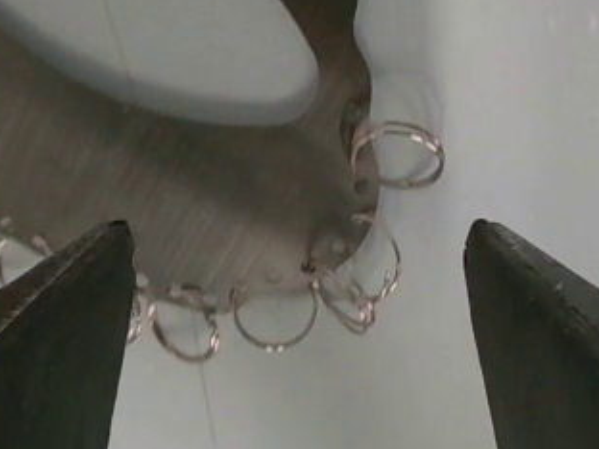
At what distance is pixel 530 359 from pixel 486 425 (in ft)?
0.450

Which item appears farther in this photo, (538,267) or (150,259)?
(150,259)

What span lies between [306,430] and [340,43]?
0.379 feet

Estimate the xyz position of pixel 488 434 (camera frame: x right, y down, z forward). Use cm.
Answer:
(5.4, 6.0, 24.2)

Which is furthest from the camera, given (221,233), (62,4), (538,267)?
(221,233)

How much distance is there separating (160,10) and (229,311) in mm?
85

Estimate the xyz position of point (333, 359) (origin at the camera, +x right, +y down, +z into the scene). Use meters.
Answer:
(0.009, 0.038, 0.237)

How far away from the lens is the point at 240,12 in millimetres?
200

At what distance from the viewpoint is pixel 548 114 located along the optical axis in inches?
7.94

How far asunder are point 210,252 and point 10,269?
2.31 inches

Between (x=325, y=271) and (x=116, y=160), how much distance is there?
6.3 cm

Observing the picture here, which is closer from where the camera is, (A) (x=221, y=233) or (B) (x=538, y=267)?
(B) (x=538, y=267)

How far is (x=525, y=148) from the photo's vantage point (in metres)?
0.206

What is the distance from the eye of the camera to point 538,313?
106mm

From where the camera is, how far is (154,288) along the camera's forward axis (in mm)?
234

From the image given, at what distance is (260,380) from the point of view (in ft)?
0.797

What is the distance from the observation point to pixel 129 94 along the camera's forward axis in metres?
0.212

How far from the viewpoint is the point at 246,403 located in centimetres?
24.7

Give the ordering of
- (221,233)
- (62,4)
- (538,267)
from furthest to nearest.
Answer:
(221,233) > (62,4) > (538,267)

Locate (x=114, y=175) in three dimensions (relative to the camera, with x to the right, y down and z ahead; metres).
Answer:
(-0.050, -0.013, 0.221)

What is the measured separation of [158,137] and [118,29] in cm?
2.9

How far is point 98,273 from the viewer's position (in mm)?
126
